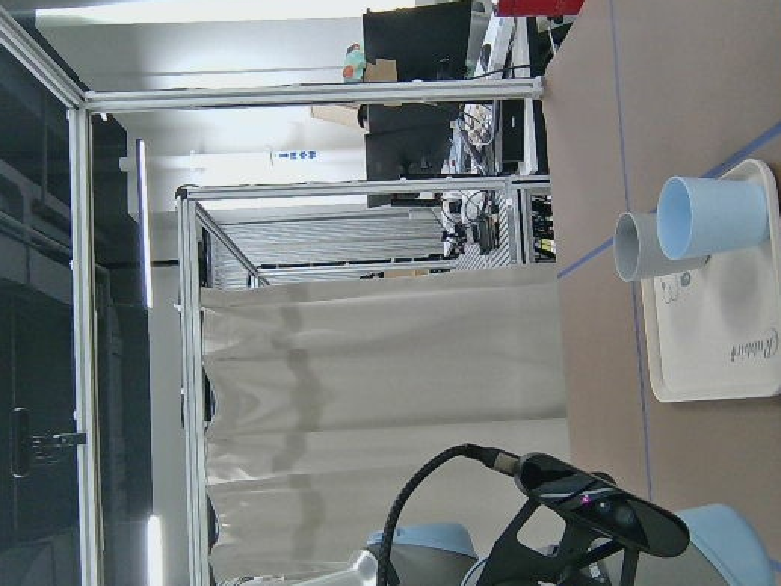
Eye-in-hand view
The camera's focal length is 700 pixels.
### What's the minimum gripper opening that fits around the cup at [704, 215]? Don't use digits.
six centimetres

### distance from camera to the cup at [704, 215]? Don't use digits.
sixty-one centimetres

